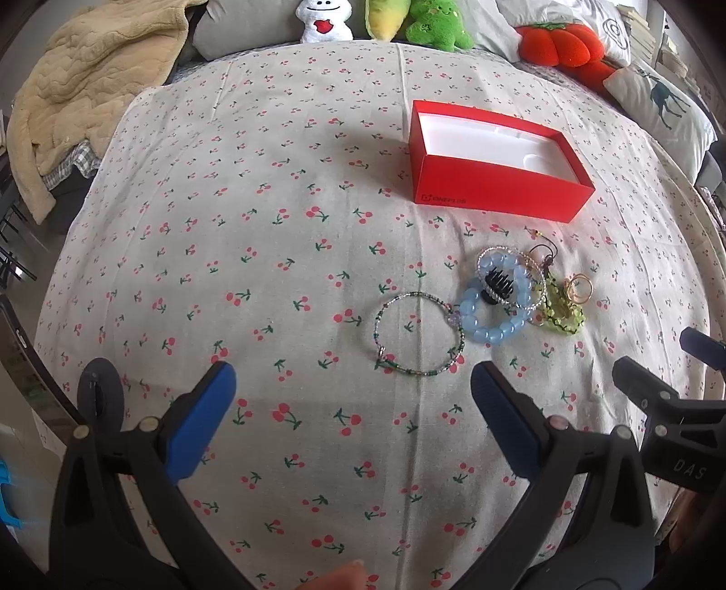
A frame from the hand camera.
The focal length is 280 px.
Of pixel x=232, y=377 and pixel x=577, y=283, the one sitting further away is pixel x=577, y=283.
The camera is separated from pixel x=121, y=202 by 26.9 cm.
The estimated distance from pixel x=373, y=438 to pixel x=121, y=202 is 39.9 cm.
Relative to the camera, pixel x=340, y=166 sits at a depth of 24.9 cm.
Measured from the camera, pixel x=259, y=149 is 27.4 cm away.
